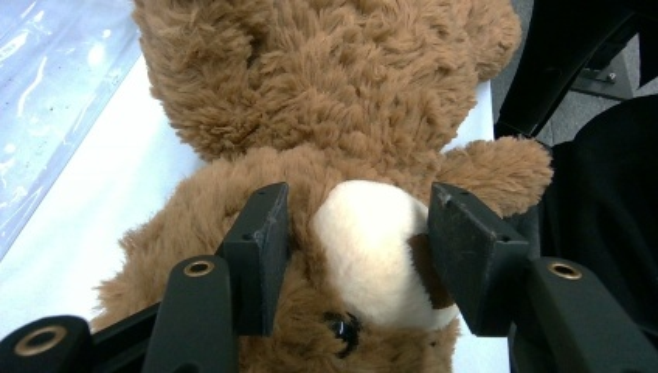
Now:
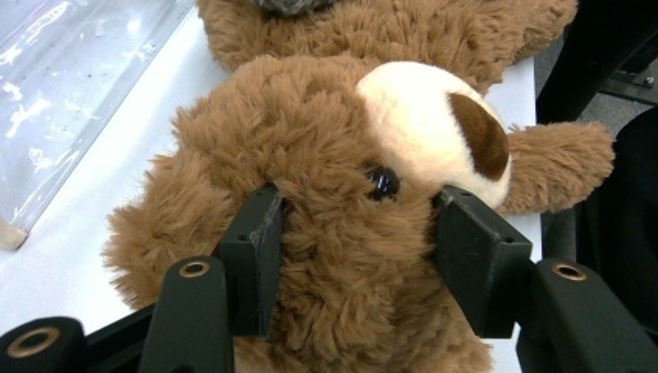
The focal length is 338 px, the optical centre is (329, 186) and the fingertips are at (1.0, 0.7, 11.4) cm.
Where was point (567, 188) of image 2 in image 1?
[517, 207]
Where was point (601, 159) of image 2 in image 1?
[542, 177]
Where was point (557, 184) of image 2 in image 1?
[509, 206]
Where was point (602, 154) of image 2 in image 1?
[543, 173]
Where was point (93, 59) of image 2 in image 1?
[55, 92]
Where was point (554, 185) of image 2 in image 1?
[507, 207]
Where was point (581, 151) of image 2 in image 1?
[524, 176]
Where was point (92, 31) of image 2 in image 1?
[53, 62]
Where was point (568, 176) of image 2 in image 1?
[517, 198]
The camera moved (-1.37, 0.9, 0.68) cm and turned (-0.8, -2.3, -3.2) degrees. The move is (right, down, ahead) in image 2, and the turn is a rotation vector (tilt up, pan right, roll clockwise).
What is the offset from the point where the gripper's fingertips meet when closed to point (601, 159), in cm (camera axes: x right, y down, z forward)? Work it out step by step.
In image 1: (542, 177)
Lens distortion: small
Corrected for the turn = (542, 177) rotated by (0.8, 2.3, 3.2) degrees = (562, 185)
Parallax in x = 562 - 601 = -39 px
Pixels from centre = 562 - 329 = 233 px
Depth = (focal length · move right - pixels from centre · move ahead) / parallax = (338 · (-1.37) - 233 · 0.68) / (-39) = (-463.06 - 158.44) / (-39) = -621.5 / (-39) = 15.9 cm
Right of the camera ≈ 13.0 cm
Down from the camera ≈ -1.3 cm
From the fingertips = (right, down, depth) - fingertips = (13.0, -1.3, 15.9) - (1.0, 0.7, 11.4) = (12.0, -2.0, 4.5) cm
Between the fingers? no
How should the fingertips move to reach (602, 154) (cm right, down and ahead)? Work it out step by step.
In image 1: (543, 173)
Lens distortion: small
Corrected for the turn = (543, 173) rotated by (0.8, 2.3, 3.2) degrees = (563, 181)
Parallax in x = 563 - 602 = -39 px
Pixels from centre = 563 - 329 = 234 px
Depth = (focal length · move right - pixels from centre · move ahead) / parallax = (338 · (-1.37) - 234 · 0.68) / (-39) = (-463.06 - 159.12) / (-39) = -622.18 / (-39) = 16.0 cm
Right of the camera ≈ 13.1 cm
Down from the camera ≈ -1.5 cm
From the fingertips = (right, down, depth) - fingertips = (13.1, -1.5, 16.0) - (1.0, 0.7, 11.4) = (12.1, -2.2, 4.6) cm
Between the fingers? no
